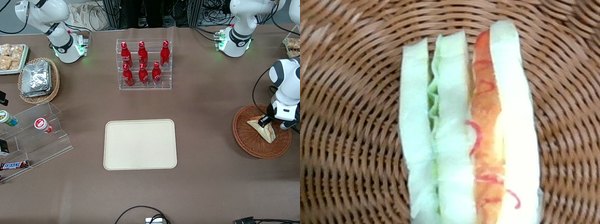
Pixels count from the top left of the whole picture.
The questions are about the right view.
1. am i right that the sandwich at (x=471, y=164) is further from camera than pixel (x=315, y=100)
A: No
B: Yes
A
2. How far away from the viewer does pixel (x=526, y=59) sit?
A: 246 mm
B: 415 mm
A
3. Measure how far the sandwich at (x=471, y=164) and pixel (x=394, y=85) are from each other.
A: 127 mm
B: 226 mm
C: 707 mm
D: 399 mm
A
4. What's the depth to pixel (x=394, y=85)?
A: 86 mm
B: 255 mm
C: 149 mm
B
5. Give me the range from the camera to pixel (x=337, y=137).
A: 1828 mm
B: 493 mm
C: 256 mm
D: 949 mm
C
